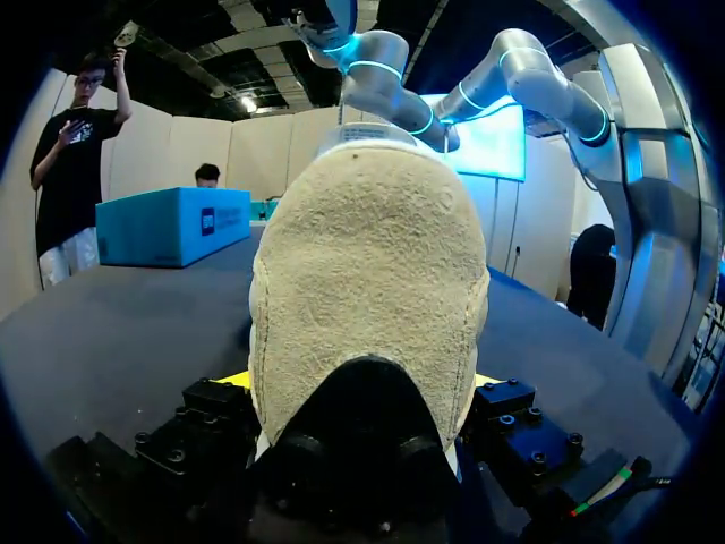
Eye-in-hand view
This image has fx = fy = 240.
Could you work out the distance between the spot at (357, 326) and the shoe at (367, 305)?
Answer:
0.7 centimeters
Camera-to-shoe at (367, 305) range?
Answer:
7.0 centimeters
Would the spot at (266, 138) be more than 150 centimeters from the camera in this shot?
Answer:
yep
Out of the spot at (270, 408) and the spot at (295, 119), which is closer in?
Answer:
the spot at (270, 408)
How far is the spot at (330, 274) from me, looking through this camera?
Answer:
6.9 centimeters
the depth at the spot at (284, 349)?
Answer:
6.9 centimeters
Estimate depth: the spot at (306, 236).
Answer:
6.9 centimeters
